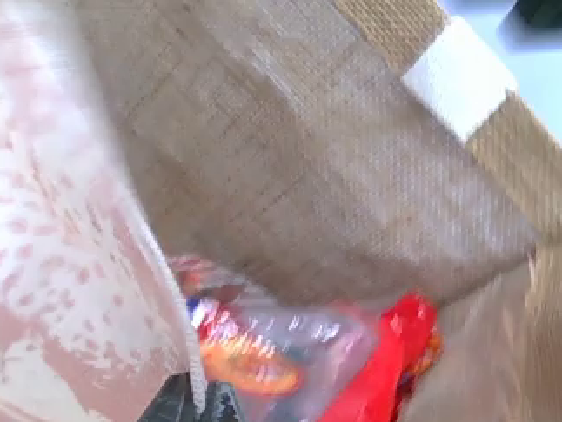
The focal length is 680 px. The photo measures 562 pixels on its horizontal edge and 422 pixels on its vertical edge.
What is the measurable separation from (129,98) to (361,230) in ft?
0.411

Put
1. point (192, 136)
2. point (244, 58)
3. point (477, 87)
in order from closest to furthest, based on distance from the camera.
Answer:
point (477, 87) → point (244, 58) → point (192, 136)

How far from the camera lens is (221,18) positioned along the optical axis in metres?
0.286

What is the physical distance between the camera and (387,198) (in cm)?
29.6

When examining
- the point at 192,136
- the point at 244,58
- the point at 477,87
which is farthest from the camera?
the point at 192,136

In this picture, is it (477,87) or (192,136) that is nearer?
(477,87)

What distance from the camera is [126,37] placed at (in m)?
0.307

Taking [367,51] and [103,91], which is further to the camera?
[103,91]

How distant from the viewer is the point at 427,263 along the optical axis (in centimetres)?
30.4

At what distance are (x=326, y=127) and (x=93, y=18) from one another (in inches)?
4.55

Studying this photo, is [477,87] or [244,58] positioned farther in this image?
[244,58]

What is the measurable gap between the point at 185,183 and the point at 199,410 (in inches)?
8.97

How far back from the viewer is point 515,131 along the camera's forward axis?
10.12 inches

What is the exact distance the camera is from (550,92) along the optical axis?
37.1 cm

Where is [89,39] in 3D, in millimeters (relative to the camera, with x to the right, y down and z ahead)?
(-88, -78, 314)

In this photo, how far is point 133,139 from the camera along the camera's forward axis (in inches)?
13.25

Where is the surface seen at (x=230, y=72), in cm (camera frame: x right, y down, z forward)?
(-2.2, -5.9, 29.7)

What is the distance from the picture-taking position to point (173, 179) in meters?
0.340

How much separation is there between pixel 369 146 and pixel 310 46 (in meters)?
0.047

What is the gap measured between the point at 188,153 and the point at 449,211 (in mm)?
124

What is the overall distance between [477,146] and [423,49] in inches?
1.65

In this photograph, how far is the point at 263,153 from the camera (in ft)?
1.022

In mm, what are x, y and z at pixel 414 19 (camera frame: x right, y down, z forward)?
(48, -68, 255)
